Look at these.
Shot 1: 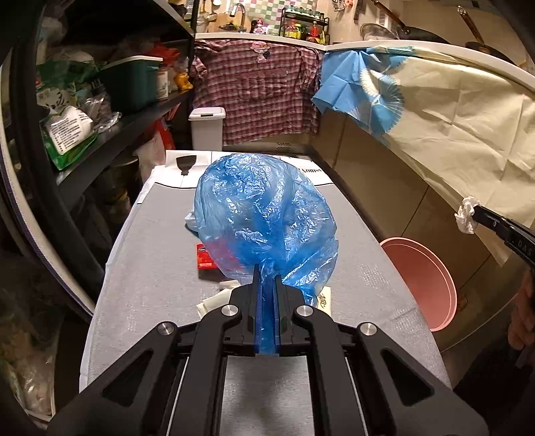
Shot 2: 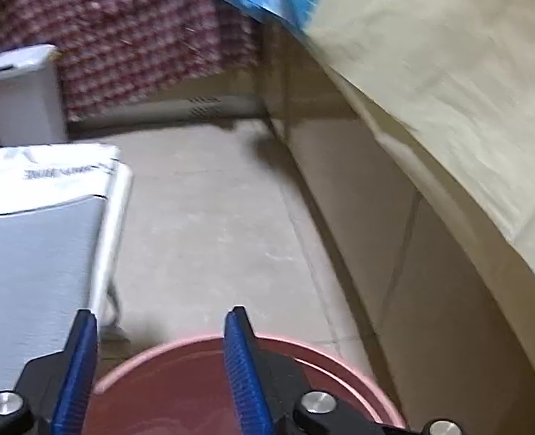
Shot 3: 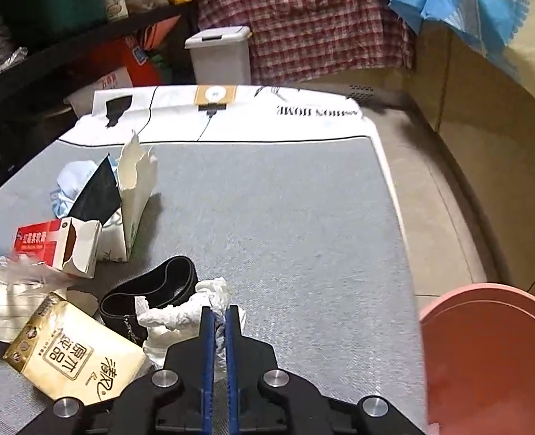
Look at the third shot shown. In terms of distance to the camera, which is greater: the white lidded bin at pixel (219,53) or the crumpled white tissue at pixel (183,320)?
white lidded bin
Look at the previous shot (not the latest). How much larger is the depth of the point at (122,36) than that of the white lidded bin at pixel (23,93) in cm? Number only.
17.3
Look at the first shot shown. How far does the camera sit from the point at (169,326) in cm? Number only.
6.4
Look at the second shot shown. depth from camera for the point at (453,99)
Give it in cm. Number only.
25.8
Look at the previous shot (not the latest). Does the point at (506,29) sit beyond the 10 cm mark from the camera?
Yes
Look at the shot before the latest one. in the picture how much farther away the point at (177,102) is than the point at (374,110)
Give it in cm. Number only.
97.8
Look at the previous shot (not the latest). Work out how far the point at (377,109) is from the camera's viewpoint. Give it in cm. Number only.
37.0
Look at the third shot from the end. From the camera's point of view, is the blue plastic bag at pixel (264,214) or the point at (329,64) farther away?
point at (329,64)
